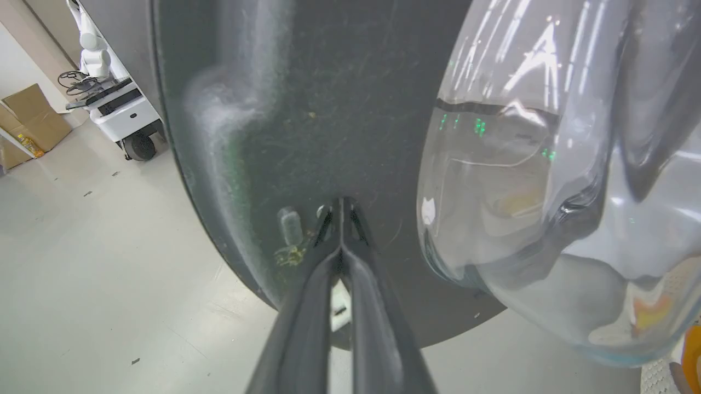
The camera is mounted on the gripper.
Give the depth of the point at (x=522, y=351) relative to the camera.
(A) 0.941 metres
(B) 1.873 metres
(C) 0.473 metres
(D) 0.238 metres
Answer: C
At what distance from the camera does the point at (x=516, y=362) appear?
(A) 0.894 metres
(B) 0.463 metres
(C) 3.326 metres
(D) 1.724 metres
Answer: B
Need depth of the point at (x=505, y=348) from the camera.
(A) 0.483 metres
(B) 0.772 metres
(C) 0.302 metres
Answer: A
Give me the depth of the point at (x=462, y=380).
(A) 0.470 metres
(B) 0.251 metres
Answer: A
